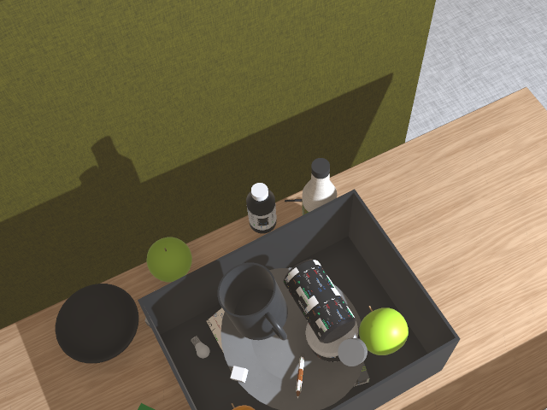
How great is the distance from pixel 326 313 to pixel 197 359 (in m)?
0.284

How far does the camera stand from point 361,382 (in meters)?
1.234

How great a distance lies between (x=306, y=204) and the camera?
4.155 ft

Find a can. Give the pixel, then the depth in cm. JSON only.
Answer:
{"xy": [319, 301], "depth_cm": 113.4}

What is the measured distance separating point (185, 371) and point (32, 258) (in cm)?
73.3

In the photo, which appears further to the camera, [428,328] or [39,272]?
[39,272]

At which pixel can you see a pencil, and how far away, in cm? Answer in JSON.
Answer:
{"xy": [300, 374], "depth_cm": 116.2}

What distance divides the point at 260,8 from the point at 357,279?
1.900 ft

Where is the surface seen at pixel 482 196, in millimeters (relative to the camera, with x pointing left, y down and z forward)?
(-401, -17, 1414)

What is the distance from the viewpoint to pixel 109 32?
1.345 m

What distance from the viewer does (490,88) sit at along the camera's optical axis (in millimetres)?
2479

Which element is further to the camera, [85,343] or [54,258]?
[54,258]

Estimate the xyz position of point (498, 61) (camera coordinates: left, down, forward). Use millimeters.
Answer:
(-774, -495, 2532)

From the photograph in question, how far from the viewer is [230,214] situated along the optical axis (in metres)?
2.131

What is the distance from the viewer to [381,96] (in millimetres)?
1988

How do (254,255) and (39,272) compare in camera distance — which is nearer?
(254,255)

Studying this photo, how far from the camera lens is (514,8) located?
2.643 metres

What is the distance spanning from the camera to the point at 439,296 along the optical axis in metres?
1.320

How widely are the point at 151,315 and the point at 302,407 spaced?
0.290 meters
